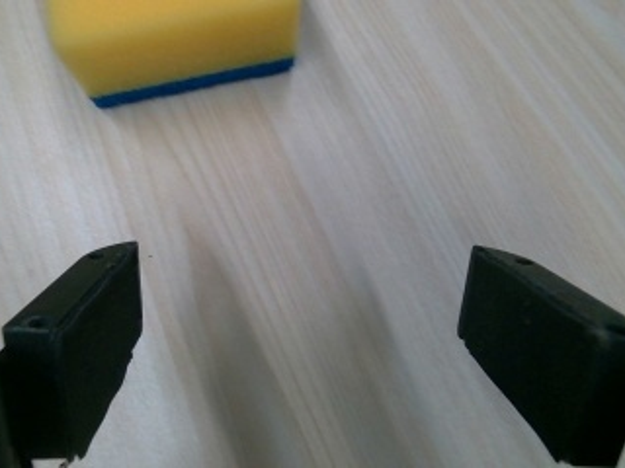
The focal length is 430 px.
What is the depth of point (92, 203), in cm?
13.9
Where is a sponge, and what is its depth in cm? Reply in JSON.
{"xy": [143, 49], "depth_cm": 12.4}
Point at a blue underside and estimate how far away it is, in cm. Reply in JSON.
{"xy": [276, 67], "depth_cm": 14.7}
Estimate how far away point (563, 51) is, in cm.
14.9
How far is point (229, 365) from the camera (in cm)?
13.0
